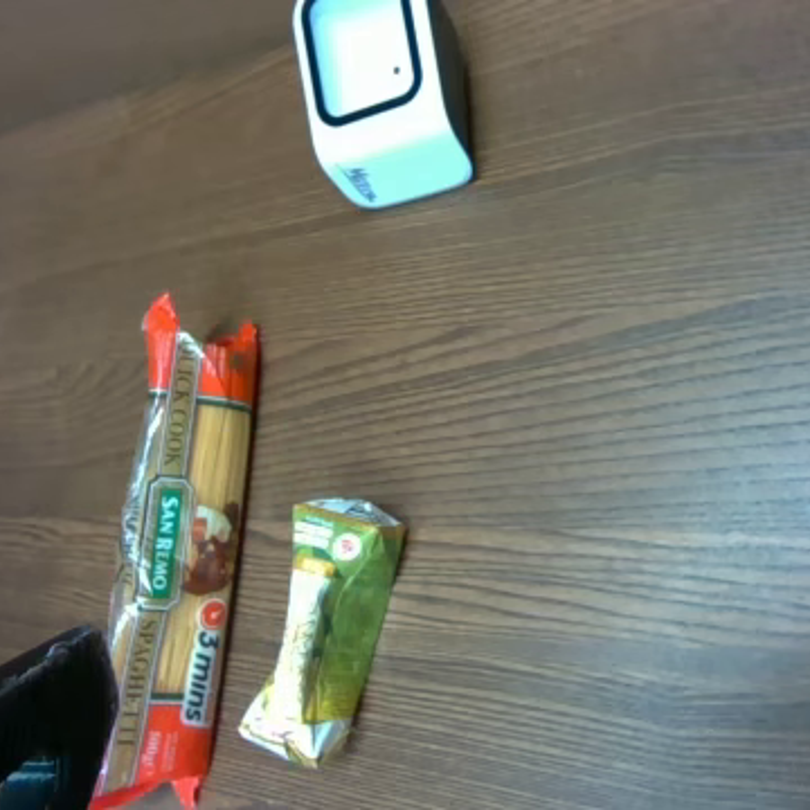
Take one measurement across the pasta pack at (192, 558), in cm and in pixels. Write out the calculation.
True size ≈ 6.7 cm
Edge pixels: (120, 550), (234, 563)
Size in the image = √((234 − 120)² + (563 − 550)²) = 115 px
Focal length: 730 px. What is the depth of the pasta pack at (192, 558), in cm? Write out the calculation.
Depth = focal length × true size / size in the image = 730 × 6.7 / 115 = 42.5 cm
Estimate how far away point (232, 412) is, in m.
0.47
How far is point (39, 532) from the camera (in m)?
0.56
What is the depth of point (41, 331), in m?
0.62
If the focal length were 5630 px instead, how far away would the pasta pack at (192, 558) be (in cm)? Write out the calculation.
Depth = focal length × true size / size in the image = 5630 × 6.7 / 115 = 328.0 cm
